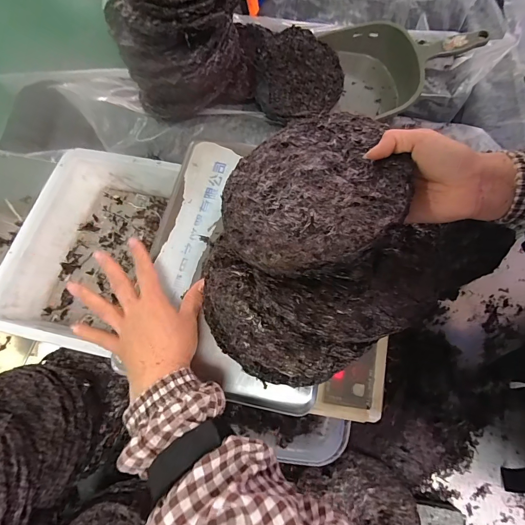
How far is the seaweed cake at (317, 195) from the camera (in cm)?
34.3
